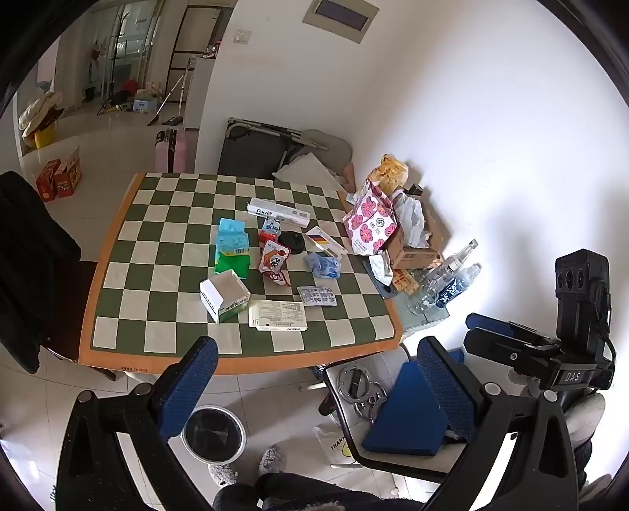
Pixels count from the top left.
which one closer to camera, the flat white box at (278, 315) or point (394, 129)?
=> flat white box at (278, 315)
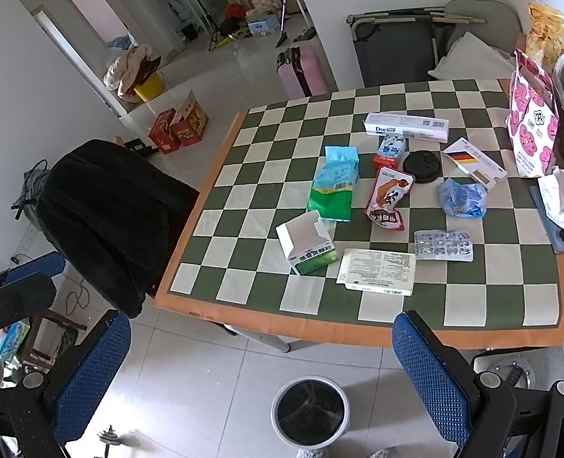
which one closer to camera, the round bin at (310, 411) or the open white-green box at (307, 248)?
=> open white-green box
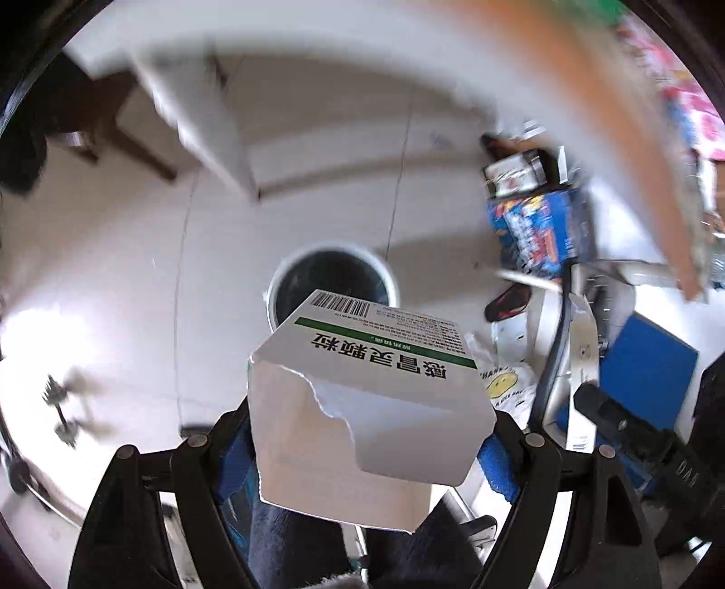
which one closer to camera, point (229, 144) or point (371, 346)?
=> point (371, 346)
